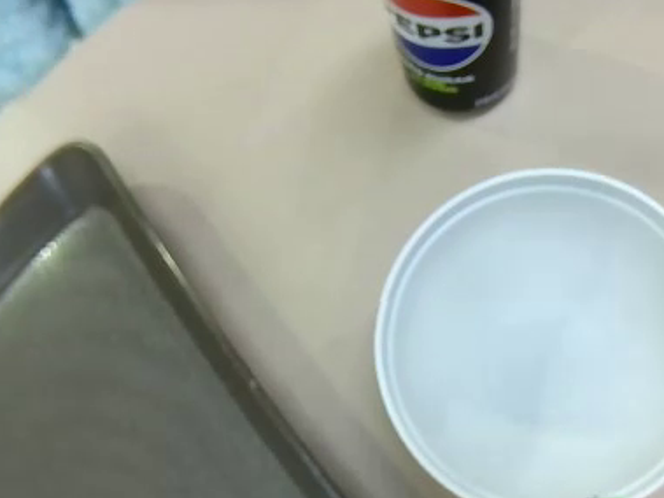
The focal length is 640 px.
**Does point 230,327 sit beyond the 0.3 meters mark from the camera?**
no

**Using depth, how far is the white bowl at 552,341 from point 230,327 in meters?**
0.129 meters

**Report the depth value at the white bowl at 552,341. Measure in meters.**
0.231 meters

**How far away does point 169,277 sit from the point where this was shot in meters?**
0.253 meters

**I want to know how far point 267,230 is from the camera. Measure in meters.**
0.268 meters

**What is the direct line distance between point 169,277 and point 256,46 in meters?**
0.123 meters

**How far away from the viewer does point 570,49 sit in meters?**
0.275 meters

